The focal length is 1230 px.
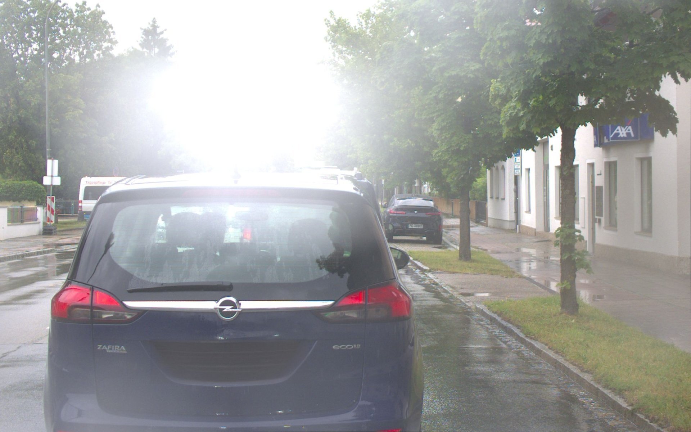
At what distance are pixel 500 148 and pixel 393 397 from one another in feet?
69.9

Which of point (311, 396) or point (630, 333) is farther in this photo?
point (630, 333)

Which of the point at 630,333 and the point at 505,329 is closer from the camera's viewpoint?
the point at 630,333

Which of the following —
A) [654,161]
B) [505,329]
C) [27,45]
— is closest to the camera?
[505,329]

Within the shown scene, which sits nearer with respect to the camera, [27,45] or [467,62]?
[467,62]

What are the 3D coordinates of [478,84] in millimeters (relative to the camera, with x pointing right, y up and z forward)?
(2786, 2590, 25321)

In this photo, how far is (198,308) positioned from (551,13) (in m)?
8.41

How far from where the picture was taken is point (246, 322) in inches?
208

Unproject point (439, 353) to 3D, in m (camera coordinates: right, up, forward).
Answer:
(0.42, -0.61, 5.36)

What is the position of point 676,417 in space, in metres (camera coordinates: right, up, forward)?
(2.15, -1.31, 7.93)

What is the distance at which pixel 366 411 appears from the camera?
5.37 meters

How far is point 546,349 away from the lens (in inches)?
467

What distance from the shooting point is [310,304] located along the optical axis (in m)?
5.23

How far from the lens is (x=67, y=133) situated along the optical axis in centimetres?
5423

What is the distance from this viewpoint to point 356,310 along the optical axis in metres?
5.37

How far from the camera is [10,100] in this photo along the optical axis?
53.1 metres

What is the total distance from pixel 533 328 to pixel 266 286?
8252mm

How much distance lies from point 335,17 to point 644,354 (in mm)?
46052

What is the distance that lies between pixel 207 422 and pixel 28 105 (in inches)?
1944

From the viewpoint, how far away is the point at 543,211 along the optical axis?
43781 millimetres

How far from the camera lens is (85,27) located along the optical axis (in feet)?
184

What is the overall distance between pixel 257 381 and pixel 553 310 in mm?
10827

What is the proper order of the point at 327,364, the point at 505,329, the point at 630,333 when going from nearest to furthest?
the point at 327,364, the point at 630,333, the point at 505,329
